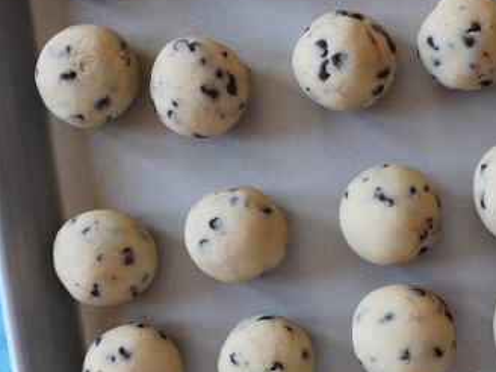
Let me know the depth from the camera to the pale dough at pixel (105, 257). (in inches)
around 10.2 inches

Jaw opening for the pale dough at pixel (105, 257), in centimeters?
around 3.1 centimeters

